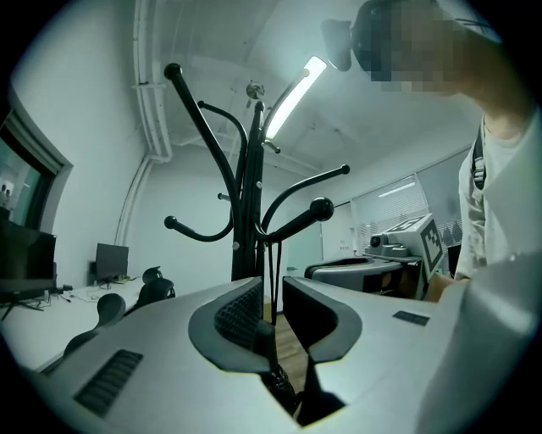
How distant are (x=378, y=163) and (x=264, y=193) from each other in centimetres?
249.5

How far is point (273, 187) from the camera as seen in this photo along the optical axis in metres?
3.04

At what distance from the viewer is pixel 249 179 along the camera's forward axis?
222 mm

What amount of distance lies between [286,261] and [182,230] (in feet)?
9.14

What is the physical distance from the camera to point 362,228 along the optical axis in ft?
7.28

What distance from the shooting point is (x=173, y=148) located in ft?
6.83

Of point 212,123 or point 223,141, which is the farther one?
point 223,141

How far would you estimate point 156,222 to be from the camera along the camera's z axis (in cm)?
172.5

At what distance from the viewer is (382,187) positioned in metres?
1.91

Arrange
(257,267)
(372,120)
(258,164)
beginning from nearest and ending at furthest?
1. (257,267)
2. (258,164)
3. (372,120)

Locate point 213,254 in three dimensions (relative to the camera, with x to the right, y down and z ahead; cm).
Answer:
(-99.7, 67.9, 205.9)

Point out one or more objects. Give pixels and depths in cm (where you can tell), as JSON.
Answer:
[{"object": "thin strap", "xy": [273, 264]}, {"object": "knob-ended hook", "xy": [322, 208], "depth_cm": 10.6}]

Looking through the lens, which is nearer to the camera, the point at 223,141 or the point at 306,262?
the point at 223,141

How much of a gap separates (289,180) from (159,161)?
2.96 meters

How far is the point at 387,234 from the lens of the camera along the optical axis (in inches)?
5.95

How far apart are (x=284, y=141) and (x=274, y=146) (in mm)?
2685

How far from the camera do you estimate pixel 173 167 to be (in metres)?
2.03

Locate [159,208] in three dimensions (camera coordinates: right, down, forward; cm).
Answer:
(-192.7, -11.6, 179.4)
